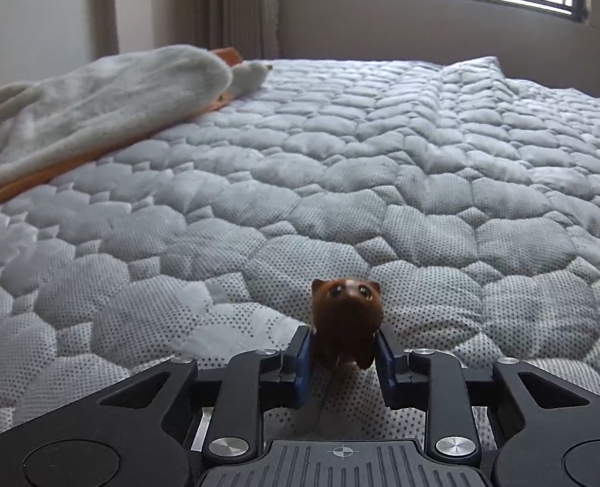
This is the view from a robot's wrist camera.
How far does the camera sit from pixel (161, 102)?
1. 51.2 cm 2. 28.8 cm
1
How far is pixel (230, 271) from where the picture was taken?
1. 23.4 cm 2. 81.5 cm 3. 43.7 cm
1
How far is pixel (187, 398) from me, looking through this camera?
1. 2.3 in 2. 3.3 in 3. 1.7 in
2
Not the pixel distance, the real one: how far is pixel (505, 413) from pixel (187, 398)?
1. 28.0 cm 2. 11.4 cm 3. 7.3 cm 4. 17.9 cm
3
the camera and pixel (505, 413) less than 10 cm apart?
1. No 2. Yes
2
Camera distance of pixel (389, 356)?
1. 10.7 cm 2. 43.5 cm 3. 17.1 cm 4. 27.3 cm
1
